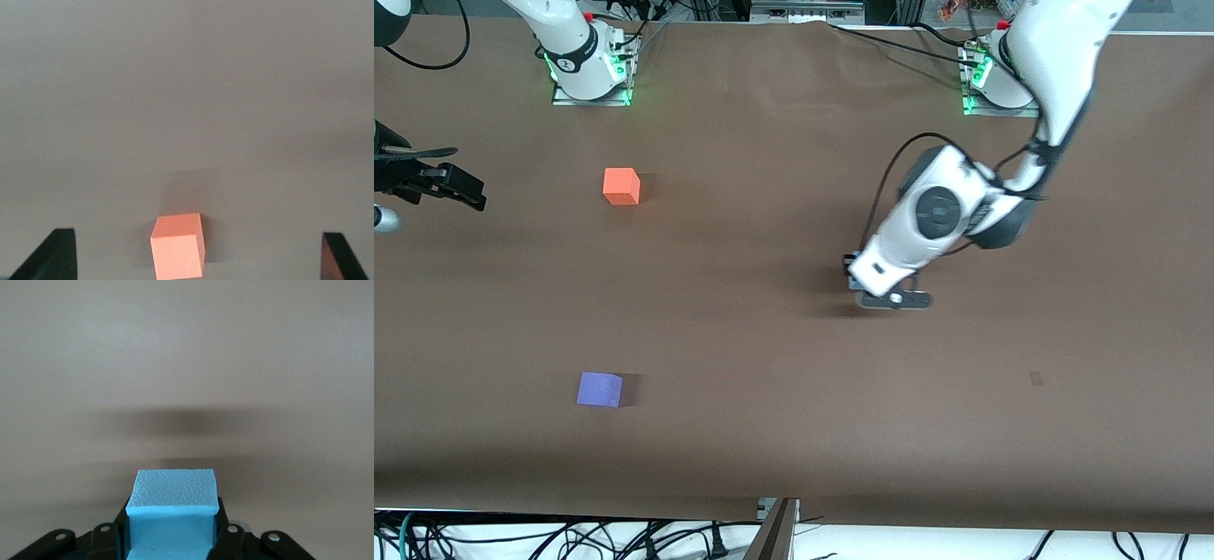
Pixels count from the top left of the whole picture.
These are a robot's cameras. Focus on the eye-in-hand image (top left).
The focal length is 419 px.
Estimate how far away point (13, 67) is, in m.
0.547
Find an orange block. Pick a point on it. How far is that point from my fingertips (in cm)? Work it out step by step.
Where the fingertips would meet: pixel (202, 239), depth ≈ 16.4 cm
Orange block: pixel (177, 245), depth ≈ 53.7 cm
Forward = object depth − fingertip depth = 53.7 − 16.4 = 37.3 cm
Right of the fingertips ≈ -5.7 cm
Down from the fingertips ≈ 14.5 cm
Distance = √(forward² + right² + down²) = √(37.3² + (-5.7)² + 14.5²) = 40.4 cm
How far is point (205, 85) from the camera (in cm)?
55.3
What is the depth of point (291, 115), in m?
0.561
